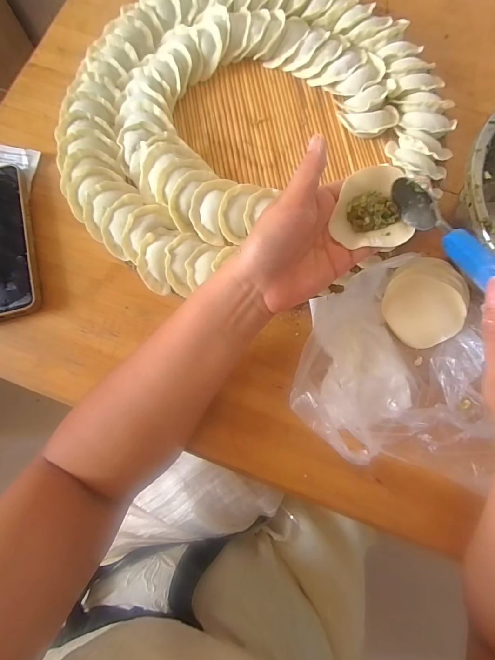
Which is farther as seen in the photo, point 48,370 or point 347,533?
point 347,533

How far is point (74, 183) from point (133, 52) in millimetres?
173

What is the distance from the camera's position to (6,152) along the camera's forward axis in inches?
14.84

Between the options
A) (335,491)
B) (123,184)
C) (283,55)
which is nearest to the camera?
(335,491)

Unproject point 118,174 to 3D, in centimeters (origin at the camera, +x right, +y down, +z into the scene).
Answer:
(-13.1, -15.8, 34.7)

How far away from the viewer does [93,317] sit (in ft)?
1.109

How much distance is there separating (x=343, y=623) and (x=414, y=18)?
2.441ft

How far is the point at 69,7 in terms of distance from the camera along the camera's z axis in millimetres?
425

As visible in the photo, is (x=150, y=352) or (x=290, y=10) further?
(x=290, y=10)

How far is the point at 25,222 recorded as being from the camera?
0.347 m

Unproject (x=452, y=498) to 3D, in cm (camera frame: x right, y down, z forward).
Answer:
(18.0, 14.8, 29.8)

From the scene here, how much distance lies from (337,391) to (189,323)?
150 mm

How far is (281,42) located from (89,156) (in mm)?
248

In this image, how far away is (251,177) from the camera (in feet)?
1.178

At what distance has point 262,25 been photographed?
0.372 meters

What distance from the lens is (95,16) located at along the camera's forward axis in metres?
0.427

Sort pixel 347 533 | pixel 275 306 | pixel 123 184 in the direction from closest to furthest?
pixel 275 306 → pixel 123 184 → pixel 347 533

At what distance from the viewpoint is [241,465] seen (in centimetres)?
31.0

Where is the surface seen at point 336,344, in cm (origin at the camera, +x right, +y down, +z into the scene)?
(7.9, 1.3, 30.4)

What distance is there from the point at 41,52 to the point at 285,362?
469 millimetres

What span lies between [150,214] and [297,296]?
17.7cm

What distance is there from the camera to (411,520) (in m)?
0.297

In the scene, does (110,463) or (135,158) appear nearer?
(110,463)
